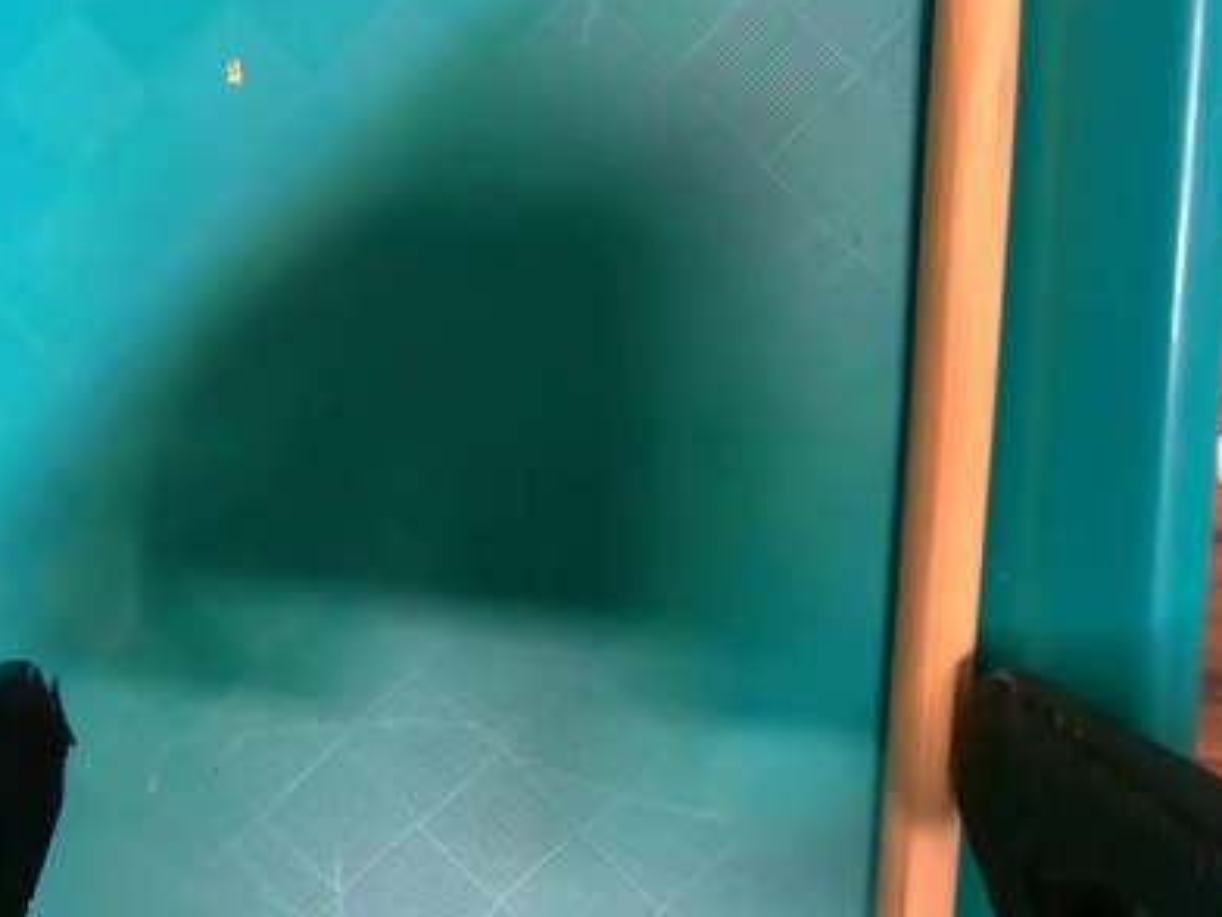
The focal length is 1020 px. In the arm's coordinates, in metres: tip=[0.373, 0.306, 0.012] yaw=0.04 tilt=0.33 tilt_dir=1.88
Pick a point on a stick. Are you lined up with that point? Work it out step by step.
Stick: at (977, 1)
Where the gripper would land: (519, 660)
Gap right in the image ~ 0.043 m
Gap up in the image ~ 0.067 m
Image right, in the arm's axes = (cos(yaw), sin(yaw)) = (cos(0.04), sin(0.04)) = (0.999, 0.040)
Image up, in the arm's axes = (-sin(yaw), cos(yaw)) = (-0.040, 0.999)
Move = gap right * image right + gap up * image up = 0.043 * (0.999, 0.040) + 0.067 * (-0.040, 0.999) = (0.040, 0.069) m
Target = tip + move = (0.373, 0.306) + (0.040, 0.069) = (0.413, 0.375) m
Length of the move = sqrt(0.040**2 + 0.069**2) = 0.080 m
Lined up (within 0.02 m)? 0.080 >= 0.02, so no
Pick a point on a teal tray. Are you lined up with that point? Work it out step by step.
Teal tray: at (319, 397)
Where the gripper would land: (519, 660)
Gap right in the image ~ -0.021 m
Gap up in the image ~ 0.028 m
Image right, in the arm's axes = (cos(yaw), sin(yaw)) = (cos(0.04), sin(0.04)) = (0.999, 0.040)
Image up, in the arm's axes = (-sin(yaw), cos(yaw)) = (-0.040, 0.999)
Move = gap right * image right + gap up * image up = -0.021 * (0.999, 0.040) + 0.028 * (-0.040, 0.999) = (-0.022, 0.027) m
Target = tip + move = (0.373, 0.306) + (-0.022, 0.027) = (0.351, 0.333) m
Length of the move = sqrt((-0.022)**2 + 0.027**2) = 0.035 m
Lined up (within 0.02 m)? 0.035 >= 0.02, so no
